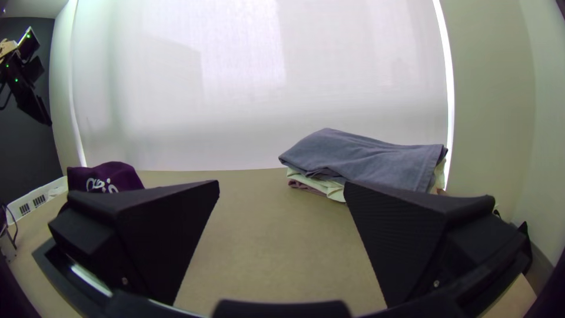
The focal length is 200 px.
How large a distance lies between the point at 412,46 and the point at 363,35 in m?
0.19

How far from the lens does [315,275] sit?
0.651 ft

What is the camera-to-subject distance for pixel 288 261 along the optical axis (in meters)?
0.23

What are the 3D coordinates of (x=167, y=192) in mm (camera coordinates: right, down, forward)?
(-44, 22, 65)

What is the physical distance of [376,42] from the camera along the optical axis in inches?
21.83

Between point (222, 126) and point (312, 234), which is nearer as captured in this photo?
point (312, 234)

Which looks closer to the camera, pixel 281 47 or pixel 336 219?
pixel 336 219

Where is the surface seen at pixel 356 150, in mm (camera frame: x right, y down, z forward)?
(142, 30, 370)

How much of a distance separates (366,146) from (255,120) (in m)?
0.38

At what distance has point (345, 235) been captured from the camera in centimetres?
26.1

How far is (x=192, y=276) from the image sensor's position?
0.20 metres

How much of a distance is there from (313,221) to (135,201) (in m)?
0.30

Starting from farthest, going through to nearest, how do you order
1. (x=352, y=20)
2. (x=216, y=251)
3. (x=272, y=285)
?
(x=352, y=20)
(x=216, y=251)
(x=272, y=285)

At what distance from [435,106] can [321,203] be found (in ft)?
1.89

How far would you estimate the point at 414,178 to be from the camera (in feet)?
0.79

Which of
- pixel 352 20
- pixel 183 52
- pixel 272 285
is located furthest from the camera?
pixel 183 52

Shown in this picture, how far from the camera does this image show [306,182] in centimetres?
40.6

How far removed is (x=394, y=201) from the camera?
0.06 meters

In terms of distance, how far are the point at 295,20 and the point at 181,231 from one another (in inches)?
25.25

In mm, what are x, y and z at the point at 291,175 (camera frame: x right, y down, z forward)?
(18, 90, 441)

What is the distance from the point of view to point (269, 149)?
66.3 centimetres

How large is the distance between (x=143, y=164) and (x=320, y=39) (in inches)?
34.21
